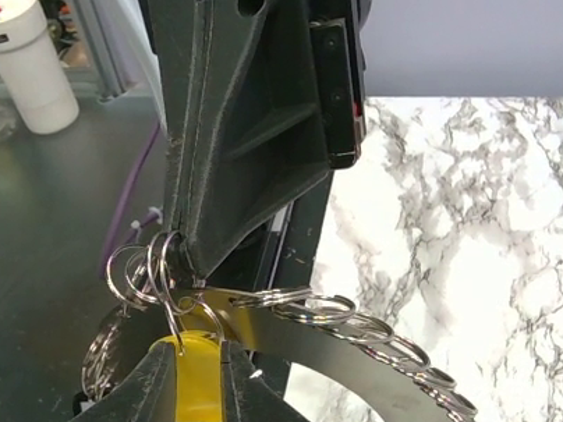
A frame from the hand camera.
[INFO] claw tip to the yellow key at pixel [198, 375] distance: 1.0 centimetres.
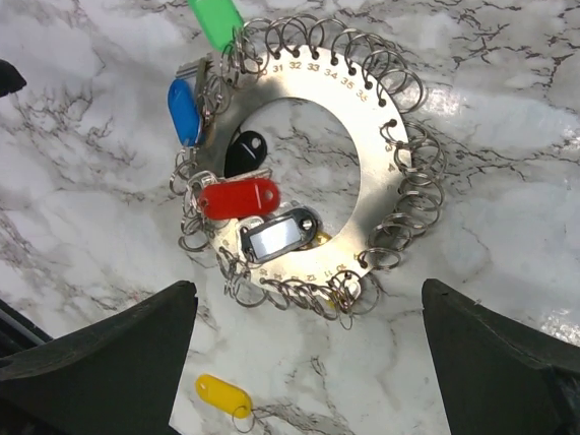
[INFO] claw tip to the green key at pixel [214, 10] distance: 17.6 centimetres.
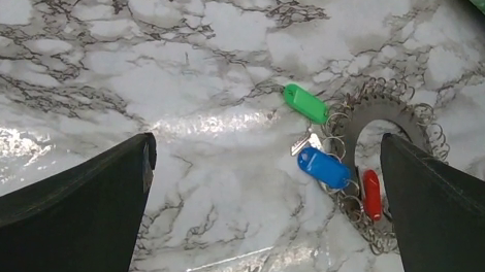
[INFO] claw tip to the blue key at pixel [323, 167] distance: 20.2 centimetres.
